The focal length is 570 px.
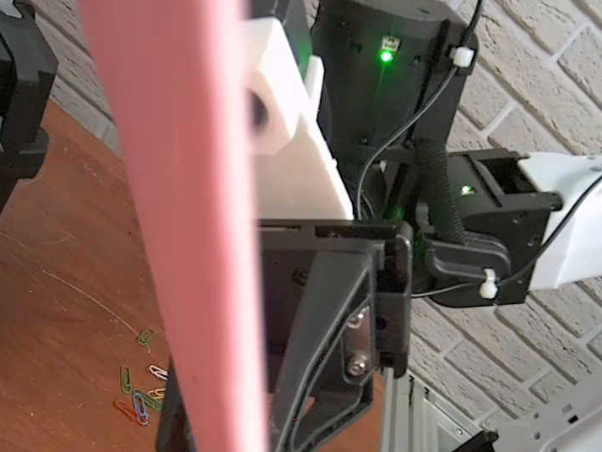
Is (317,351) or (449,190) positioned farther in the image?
(449,190)

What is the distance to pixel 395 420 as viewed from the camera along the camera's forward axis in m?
0.683

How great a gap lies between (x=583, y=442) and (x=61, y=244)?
47.2 cm

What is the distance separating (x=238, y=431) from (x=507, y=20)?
66.4 centimetres

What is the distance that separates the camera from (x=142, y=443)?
42.0 centimetres

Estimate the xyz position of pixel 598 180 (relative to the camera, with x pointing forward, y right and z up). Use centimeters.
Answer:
(34.0, 16.6, 2.0)

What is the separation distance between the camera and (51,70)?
0.391m

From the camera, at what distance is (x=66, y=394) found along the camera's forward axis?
1.342 feet

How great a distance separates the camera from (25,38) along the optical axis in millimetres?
383

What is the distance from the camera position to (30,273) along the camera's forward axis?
478 millimetres

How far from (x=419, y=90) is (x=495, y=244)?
8.7cm

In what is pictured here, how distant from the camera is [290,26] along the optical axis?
22.1 centimetres

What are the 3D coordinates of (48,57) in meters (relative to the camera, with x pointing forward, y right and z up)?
(0.394, -0.167, 0.100)

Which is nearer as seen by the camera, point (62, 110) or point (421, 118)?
point (421, 118)

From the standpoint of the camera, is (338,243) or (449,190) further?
(449,190)

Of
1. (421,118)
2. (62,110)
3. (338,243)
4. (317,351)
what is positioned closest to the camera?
(317,351)

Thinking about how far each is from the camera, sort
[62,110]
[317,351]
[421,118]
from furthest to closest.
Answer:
1. [62,110]
2. [421,118]
3. [317,351]

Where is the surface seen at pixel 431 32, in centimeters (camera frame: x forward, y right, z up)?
(29.1, 5.9, 8.1)

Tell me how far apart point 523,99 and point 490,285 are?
15.58 inches

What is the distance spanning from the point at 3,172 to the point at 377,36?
10.53 inches

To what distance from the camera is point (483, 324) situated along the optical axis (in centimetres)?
75.0

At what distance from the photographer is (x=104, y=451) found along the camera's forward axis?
39.4 centimetres
